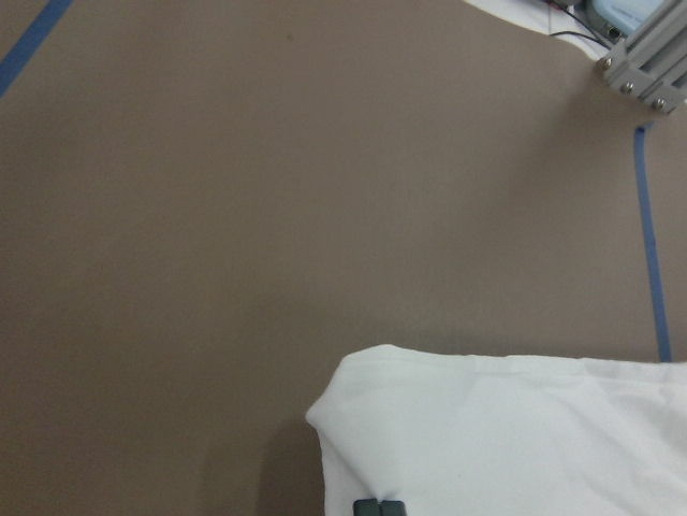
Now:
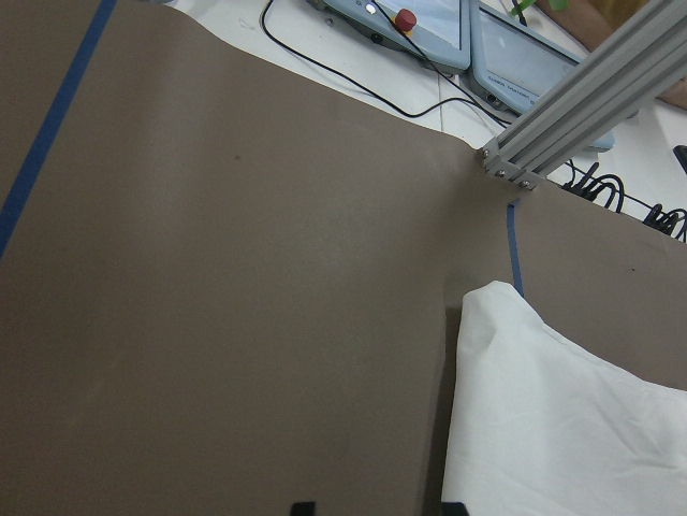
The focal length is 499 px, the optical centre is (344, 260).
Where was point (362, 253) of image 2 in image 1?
[438, 160]
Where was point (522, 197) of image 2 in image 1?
[655, 122]
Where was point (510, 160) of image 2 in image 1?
[642, 67]
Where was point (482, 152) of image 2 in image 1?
[603, 62]
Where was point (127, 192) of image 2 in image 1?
[152, 61]
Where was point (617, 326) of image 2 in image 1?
out of view
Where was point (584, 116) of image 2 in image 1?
out of view
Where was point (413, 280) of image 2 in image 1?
[505, 199]
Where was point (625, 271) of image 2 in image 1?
out of view
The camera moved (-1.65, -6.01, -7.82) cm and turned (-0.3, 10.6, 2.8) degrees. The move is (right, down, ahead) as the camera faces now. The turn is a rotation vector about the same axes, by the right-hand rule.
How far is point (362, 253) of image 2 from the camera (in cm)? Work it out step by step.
Same point in image 1: (438, 160)
Lens distortion: small
Without the rotation = (438, 160) rotated by (0.3, -10.6, -2.8) degrees = (340, 157)
Shift in y = 157 - 253 = -96 px
Pixels from centre = 157 - 260 = -103 px
Depth = (focal length * move down - pixels from centre * move ahead) / shift = (499 * (-6.01) - (-103) * (-7.82)) / (-96) = (-2998.99 - 805.46) / (-96) = -3804.45 / (-96) = 39.6 cm
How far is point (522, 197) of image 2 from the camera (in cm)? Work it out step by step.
Same point in image 1: (655, 122)
Lens distortion: small
Without the rotation = (655, 122) rotated by (0.3, -10.6, -2.8) degrees = (533, 120)
Shift in y = 120 - 197 = -77 px
Pixels from centre = 120 - 260 = -140 px
Depth = (focal length * move down - pixels from centre * move ahead) / shift = (499 * (-6.01) - (-140) * (-7.82)) / (-77) = (-2998.99 - 1094.8) / (-77) = -4093.79 / (-77) = 53.2 cm
